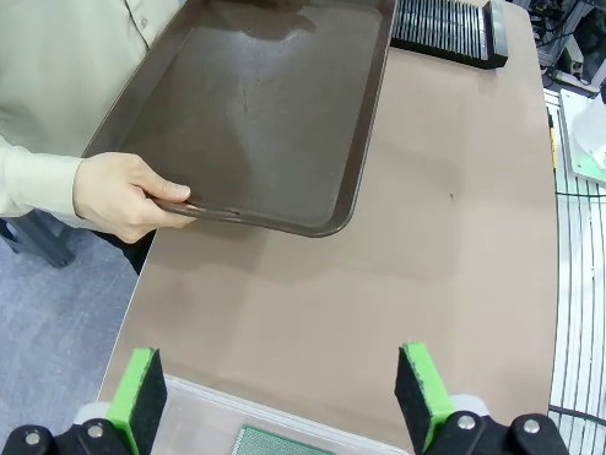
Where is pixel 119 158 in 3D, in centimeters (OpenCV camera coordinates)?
(-17.1, -6.4, 38.7)

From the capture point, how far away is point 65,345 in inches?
53.88

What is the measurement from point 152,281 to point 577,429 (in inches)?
29.45

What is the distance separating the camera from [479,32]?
30.60 inches

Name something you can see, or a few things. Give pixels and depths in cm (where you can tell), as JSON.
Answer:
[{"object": "clear box", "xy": [209, 411]}, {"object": "dark brown tray", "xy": [256, 103], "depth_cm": 50.3}]

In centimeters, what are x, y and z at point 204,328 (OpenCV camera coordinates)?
(-12.7, 13.1, 55.5)

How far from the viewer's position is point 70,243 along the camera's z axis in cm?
152.7

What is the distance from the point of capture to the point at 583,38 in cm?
195.3

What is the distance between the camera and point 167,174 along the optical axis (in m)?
0.470

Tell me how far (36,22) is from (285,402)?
528 mm

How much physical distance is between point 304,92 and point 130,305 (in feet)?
1.178

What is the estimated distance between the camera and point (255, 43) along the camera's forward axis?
54.8 centimetres

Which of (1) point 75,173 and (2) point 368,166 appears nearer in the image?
(1) point 75,173

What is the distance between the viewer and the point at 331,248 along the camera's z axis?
0.606 m

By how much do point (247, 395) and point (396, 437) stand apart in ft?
0.637

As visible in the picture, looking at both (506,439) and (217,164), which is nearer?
(506,439)

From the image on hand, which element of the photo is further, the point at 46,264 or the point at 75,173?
the point at 46,264

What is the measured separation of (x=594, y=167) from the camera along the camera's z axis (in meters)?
0.828
